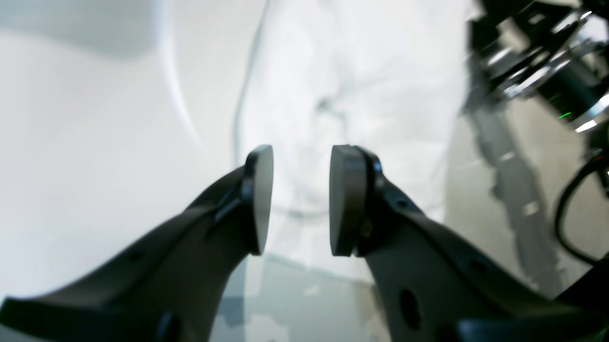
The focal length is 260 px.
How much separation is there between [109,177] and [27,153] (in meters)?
0.05

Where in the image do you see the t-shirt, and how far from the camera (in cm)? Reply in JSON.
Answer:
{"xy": [357, 71], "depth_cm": 27.0}

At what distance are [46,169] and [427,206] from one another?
0.32 metres

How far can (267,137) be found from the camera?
229 mm

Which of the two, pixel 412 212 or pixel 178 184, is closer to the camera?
pixel 412 212

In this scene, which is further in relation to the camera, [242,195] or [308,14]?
[308,14]

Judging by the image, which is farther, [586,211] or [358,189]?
[586,211]

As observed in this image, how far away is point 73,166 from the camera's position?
0.18 metres

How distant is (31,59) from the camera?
182 mm

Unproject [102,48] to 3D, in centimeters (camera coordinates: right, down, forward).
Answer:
(-16.1, -9.8, 19.9)

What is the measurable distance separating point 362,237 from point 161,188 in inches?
6.58

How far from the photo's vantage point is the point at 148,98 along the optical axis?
0.20 m

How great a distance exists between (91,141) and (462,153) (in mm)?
356

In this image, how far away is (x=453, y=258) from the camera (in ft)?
0.19

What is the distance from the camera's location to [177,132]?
206 mm

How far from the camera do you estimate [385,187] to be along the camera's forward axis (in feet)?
0.30

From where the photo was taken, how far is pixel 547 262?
1.048 feet

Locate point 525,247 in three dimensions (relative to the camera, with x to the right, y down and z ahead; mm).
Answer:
(262, 89, 311)
